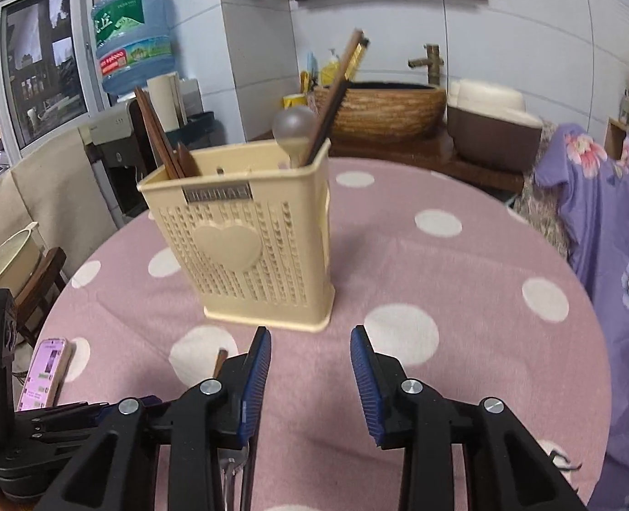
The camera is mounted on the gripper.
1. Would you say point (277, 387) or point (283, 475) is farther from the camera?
point (277, 387)
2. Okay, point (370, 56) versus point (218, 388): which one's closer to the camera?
point (218, 388)
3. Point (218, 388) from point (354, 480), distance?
14.6 cm
